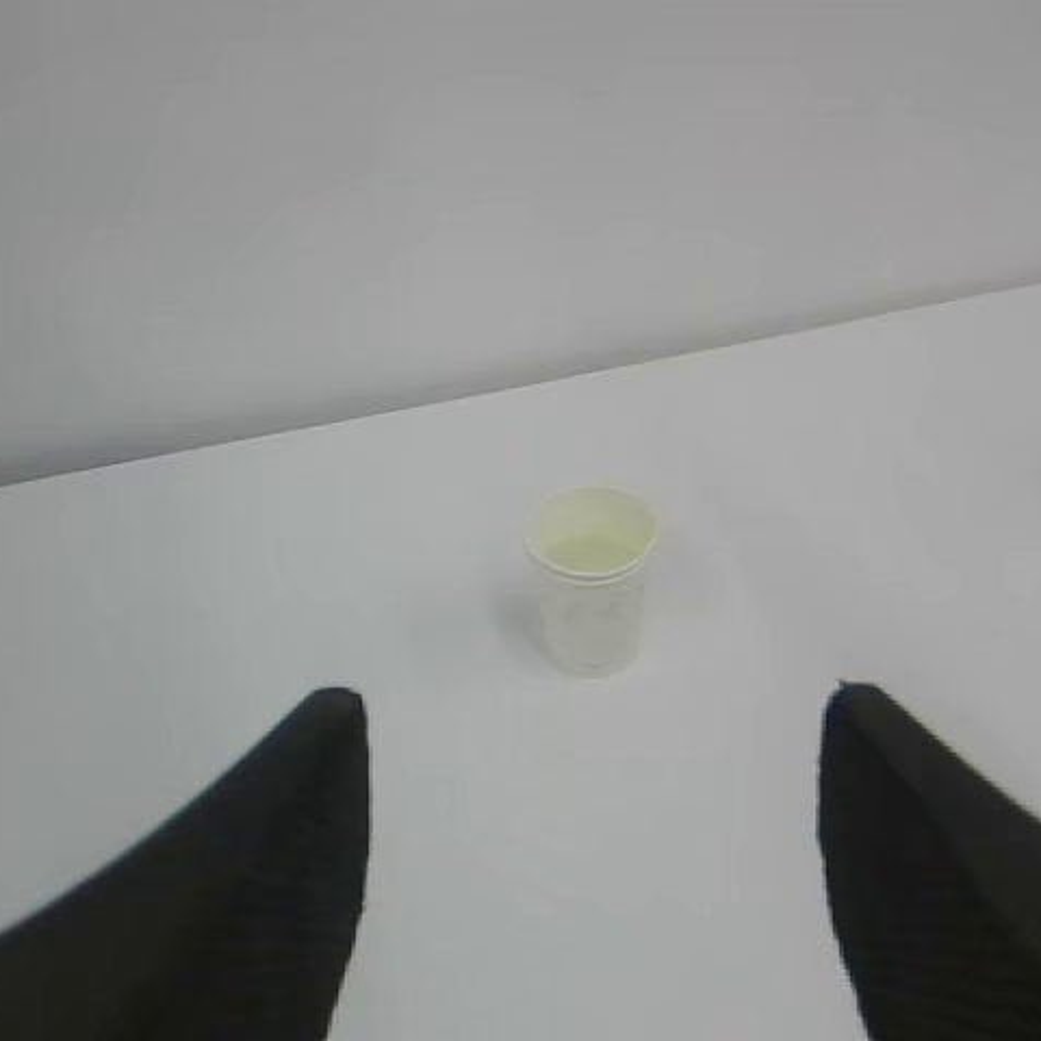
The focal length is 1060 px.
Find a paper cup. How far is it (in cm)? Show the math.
Pixel: (590, 536)
Edges: (592, 489), (592, 675)
Apparent size = 675 - 489 = 186 px
Actual size ≈ 10.4 cm
Distance from the camera = focal length × actual size / apparent size = 1060 × 10.4 / 186 = 59.3 cm
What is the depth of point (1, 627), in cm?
63.5
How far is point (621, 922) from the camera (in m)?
0.477
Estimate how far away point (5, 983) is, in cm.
6.8
